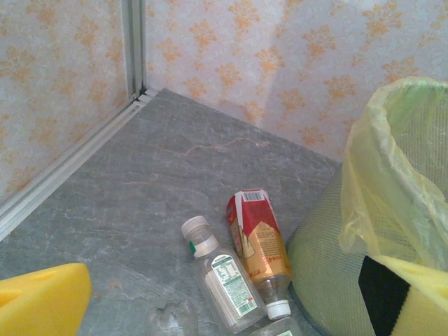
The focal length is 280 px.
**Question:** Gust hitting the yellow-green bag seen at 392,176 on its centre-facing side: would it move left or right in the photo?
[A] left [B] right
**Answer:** [B]

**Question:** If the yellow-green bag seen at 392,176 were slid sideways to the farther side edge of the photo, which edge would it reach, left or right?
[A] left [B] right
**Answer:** [A]

